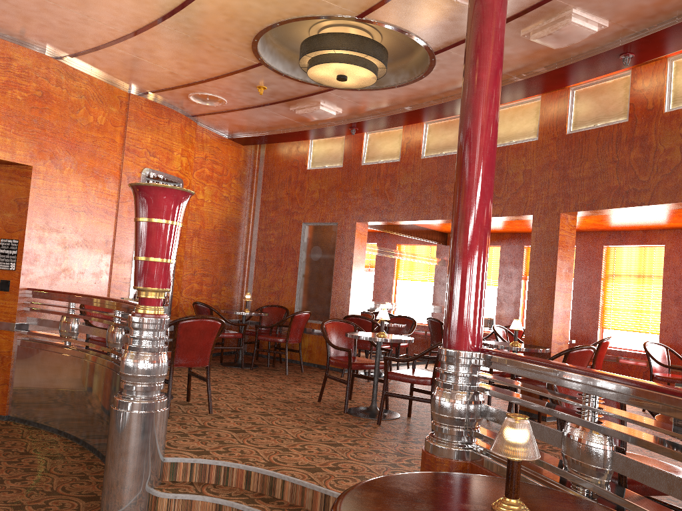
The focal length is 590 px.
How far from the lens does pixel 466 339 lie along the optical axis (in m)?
3.00

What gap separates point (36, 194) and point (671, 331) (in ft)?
24.7

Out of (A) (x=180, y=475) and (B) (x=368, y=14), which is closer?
(A) (x=180, y=475)

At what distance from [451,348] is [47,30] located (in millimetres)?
4678

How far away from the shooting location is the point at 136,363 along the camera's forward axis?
134 inches

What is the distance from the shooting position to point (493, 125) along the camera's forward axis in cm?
307

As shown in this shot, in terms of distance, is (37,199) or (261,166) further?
(261,166)

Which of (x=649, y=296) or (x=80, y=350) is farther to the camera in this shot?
(x=649, y=296)

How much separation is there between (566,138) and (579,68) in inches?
37.9

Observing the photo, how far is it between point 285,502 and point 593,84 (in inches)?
187

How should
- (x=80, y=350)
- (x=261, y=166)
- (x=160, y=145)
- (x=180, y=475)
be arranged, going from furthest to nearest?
(x=261, y=166)
(x=160, y=145)
(x=80, y=350)
(x=180, y=475)

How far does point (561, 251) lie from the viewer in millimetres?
5848

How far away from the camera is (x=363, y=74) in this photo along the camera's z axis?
5248 millimetres

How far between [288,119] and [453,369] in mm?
5208

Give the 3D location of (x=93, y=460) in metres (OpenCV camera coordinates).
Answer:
(-1.96, 1.56, 4.67)

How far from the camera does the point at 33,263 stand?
228 inches

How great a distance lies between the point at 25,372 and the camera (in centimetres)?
558

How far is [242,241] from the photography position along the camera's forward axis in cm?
904

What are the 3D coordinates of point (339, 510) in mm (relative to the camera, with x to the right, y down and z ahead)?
(-4, 610, 1461)

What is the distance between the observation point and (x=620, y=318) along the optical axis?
8.12m

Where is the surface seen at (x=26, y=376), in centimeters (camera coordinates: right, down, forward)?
(-296, 106, 557)

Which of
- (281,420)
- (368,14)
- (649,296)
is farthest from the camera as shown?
(649,296)

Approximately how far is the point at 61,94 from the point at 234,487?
4.47 meters
